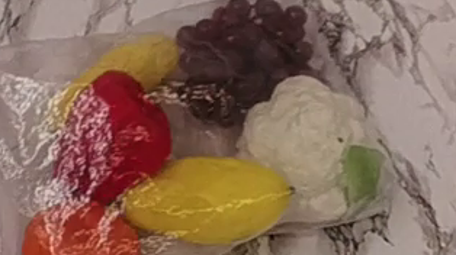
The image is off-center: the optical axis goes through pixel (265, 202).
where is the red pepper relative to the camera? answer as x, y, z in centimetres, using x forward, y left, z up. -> (31.5, 9.9, 3.8)
